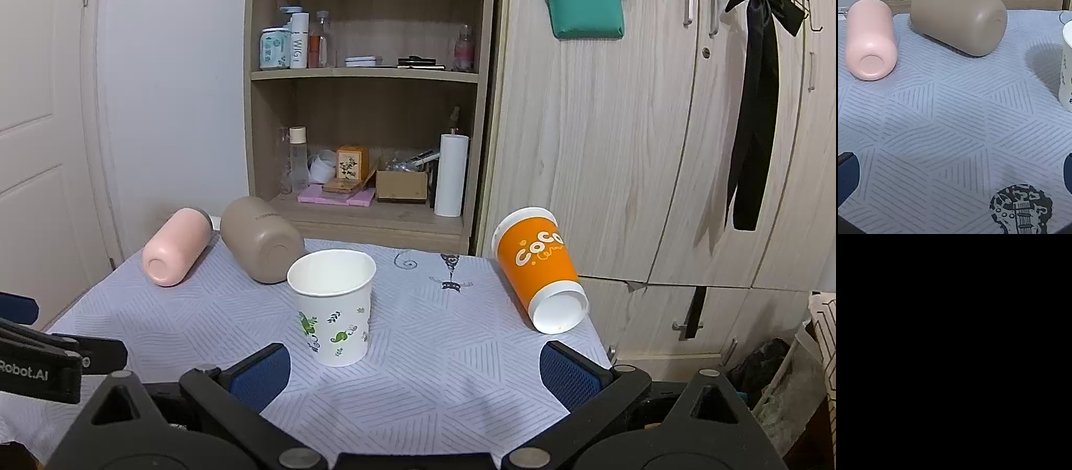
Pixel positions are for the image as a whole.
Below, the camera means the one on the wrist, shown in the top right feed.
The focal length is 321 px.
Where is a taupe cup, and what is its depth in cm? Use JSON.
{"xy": [959, 18], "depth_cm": 35.7}
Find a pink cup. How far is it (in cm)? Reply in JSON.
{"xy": [869, 39], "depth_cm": 33.2}
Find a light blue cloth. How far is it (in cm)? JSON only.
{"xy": [954, 125], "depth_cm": 30.8}
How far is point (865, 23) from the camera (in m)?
0.35
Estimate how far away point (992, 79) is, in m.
0.36
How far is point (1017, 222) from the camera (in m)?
0.23
